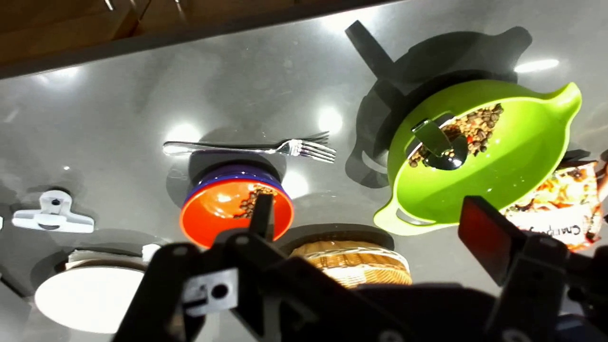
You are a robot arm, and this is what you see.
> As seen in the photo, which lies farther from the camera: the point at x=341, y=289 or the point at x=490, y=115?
the point at x=490, y=115
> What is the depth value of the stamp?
I don't see the stamp anywhere in the frame.
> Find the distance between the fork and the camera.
about 17.0 inches
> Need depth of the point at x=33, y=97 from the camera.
about 13.6 inches
